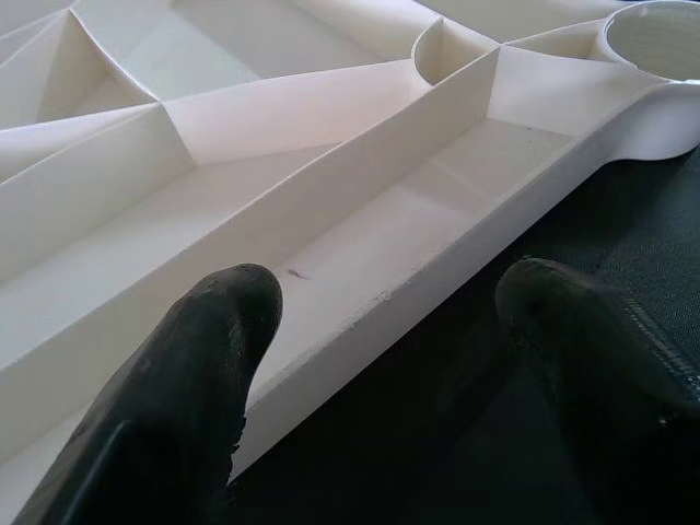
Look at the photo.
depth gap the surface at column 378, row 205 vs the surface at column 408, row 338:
3.0 cm
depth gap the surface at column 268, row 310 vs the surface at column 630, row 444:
2.2 cm
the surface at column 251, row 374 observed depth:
7.6 cm
